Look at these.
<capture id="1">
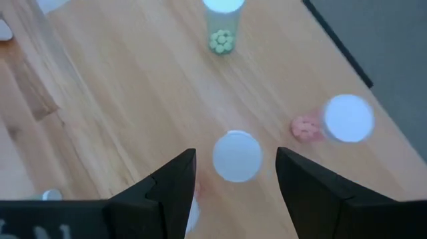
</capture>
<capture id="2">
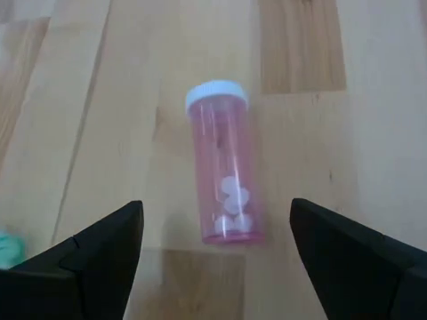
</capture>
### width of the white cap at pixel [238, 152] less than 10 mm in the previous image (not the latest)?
nope

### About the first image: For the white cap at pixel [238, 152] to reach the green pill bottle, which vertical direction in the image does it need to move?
up

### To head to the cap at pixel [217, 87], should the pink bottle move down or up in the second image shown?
up

